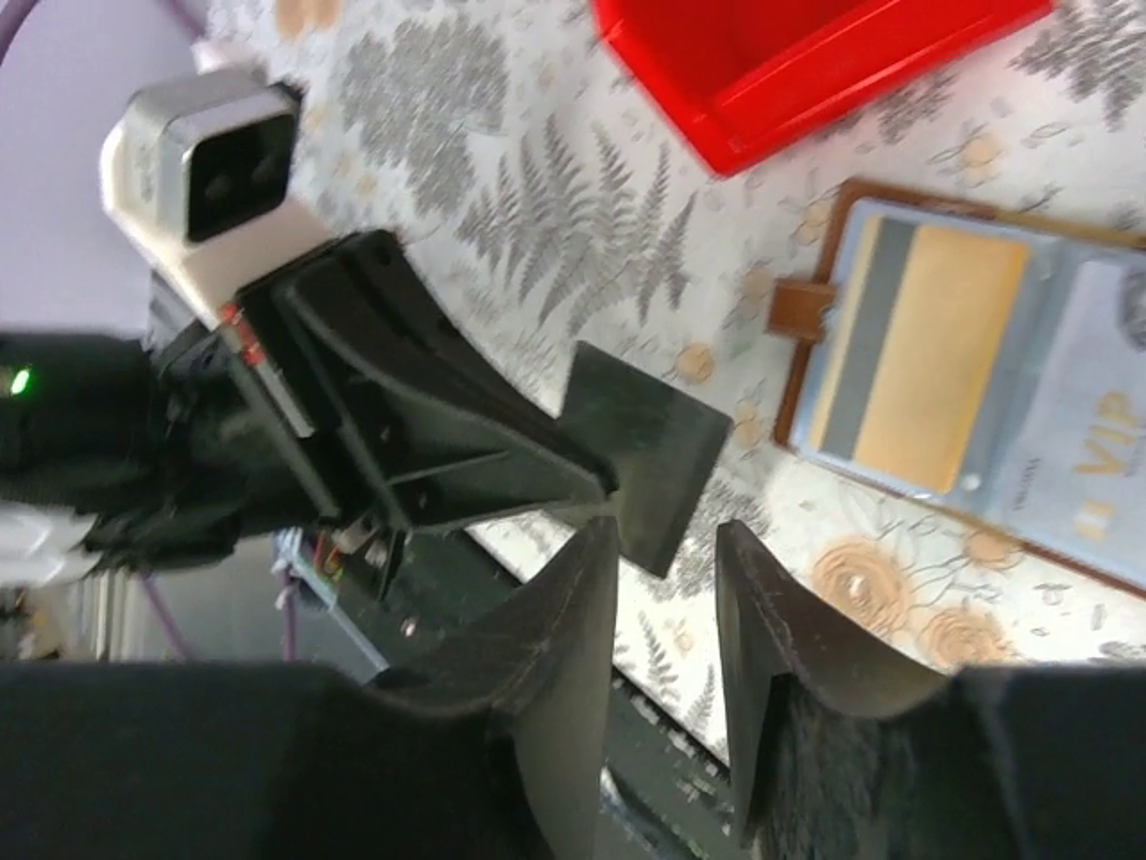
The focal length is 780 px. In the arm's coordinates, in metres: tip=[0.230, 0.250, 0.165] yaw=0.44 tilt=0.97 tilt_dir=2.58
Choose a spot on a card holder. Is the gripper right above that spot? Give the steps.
Card holder: at (992, 393)
Going straight down, the gripper lands at: (930, 456)
Gap right in the picture ≈ 0.019 m
Gap up in the picture ≈ 0.021 m
Picture right, in the arm's axes = (cos(yaw), sin(yaw)) = (cos(0.44), sin(0.44)) = (0.905, 0.426)
Picture up, in the arm's axes = (-sin(yaw), cos(yaw)) = (-0.426, 0.905)
Move = gap right × picture right + gap up × picture up = 0.019 × (0.905, 0.426) + 0.021 × (-0.426, 0.905) = (0.008, 0.027) m
Target = tip + move = (0.230, 0.250) + (0.008, 0.027) = (0.238, 0.277) m
Length of the move = √(0.008² + 0.027²) = 0.028 m
Lined up (within 0.02 m)? 0.028 ≥ 0.02, so no
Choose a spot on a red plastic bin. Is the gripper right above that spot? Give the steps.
Red plastic bin: at (727, 54)
Going straight down, the gripper lands at: (930, 456)
Gap right in the picture ≈ -0.079 m
Gap up in the picture ≈ 0.147 m
Picture right, in the arm's axes = (cos(yaw), sin(yaw)) = (cos(0.44), sin(0.44)) = (0.905, 0.426)
Picture up, in the arm's axes = (-sin(yaw), cos(yaw)) = (-0.426, 0.905)
Move = gap right × picture right + gap up × picture up = -0.079 × (0.905, 0.426) + 0.147 × (-0.426, 0.905) = (-0.134, 0.099) m
Target = tip + move = (0.230, 0.250) + (-0.134, 0.099) = (0.096, 0.349) m
Length of the move = √((-0.134)² + 0.099²) = 0.167 m
Lined up (within 0.02 m)? 0.167 ≥ 0.02, so no
